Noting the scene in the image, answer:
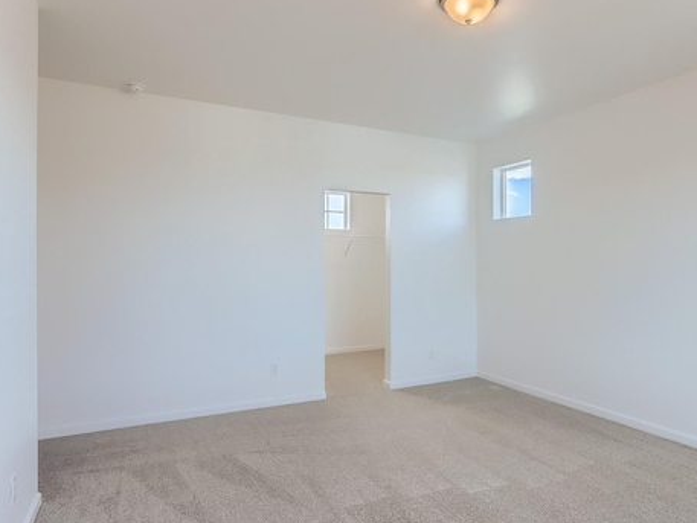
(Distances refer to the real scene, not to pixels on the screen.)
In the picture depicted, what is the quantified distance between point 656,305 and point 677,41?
1.83m

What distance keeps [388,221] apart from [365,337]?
2.74 metres

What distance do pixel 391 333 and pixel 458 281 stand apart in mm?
990

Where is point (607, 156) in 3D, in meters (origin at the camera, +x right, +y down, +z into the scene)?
(2.15, -0.87, 3.93)

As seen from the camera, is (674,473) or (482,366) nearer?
(674,473)

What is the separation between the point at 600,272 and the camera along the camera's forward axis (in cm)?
399

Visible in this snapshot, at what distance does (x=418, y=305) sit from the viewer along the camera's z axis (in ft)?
17.2

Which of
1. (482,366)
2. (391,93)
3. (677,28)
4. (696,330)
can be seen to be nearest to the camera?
(677,28)

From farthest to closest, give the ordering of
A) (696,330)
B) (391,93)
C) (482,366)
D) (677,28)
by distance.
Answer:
1. (482,366)
2. (391,93)
3. (696,330)
4. (677,28)

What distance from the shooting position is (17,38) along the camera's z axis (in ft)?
7.92

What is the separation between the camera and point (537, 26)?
276cm

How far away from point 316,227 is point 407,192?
3.59 ft

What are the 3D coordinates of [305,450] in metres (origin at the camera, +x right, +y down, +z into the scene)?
(-0.28, 1.30, 3.46)

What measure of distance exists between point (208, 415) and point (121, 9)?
3039 millimetres

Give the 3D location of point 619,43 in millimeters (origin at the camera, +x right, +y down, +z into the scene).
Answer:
(1668, -1341, 2906)

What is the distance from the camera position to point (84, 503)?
2.80 metres

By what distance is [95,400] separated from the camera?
159 inches

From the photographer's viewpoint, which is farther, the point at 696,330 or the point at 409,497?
the point at 696,330

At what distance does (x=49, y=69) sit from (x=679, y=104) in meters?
4.44

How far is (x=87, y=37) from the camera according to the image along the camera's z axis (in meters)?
3.18

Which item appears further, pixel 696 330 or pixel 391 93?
pixel 391 93

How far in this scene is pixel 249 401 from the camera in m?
4.50

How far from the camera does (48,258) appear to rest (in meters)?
3.93
